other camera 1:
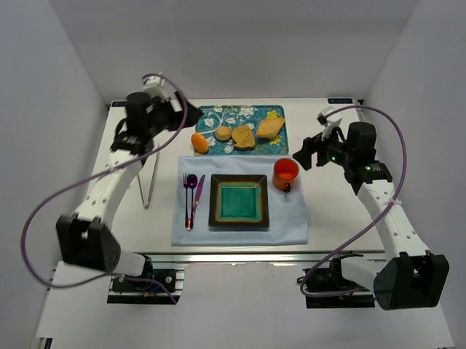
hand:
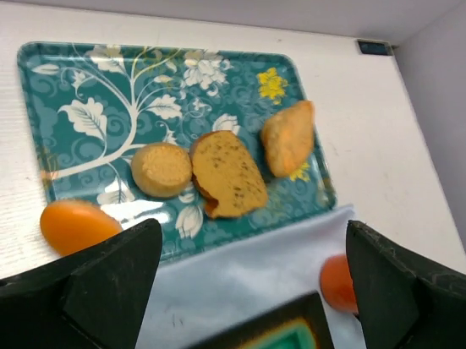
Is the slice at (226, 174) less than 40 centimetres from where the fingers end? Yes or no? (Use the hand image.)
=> Yes
